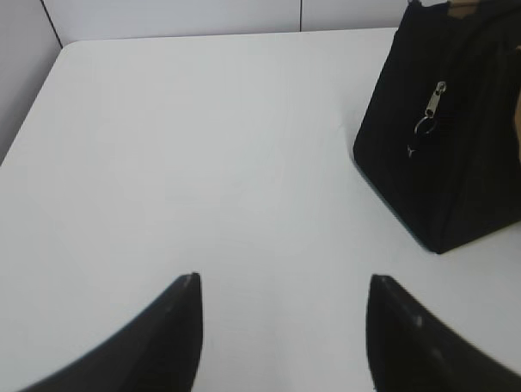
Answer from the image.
[request] Can you tell me the distance from the gripper's fingers to the bag located at (464, 146)?
[reply] About 27.9cm from the bag located at (464, 146).
